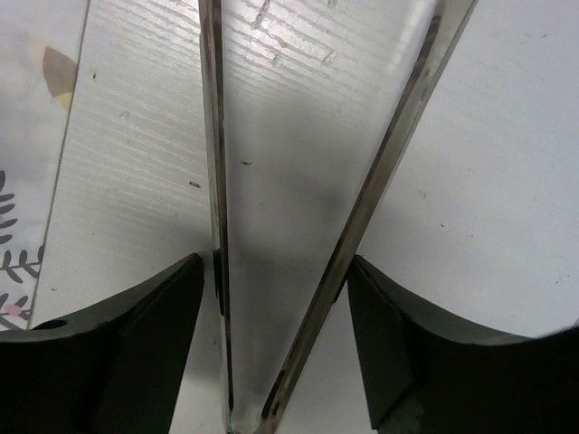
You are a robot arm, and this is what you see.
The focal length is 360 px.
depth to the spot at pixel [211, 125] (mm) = 131
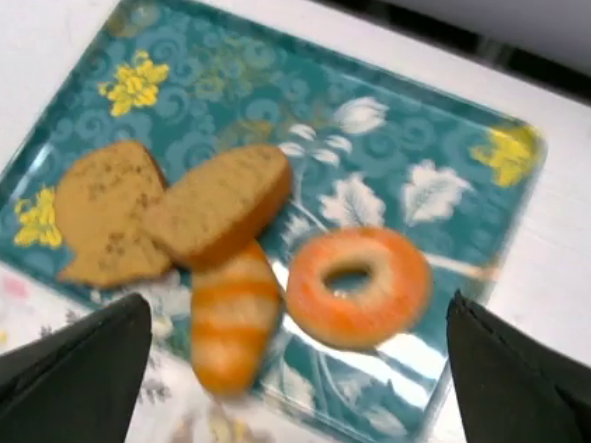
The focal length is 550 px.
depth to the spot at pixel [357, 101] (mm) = 369
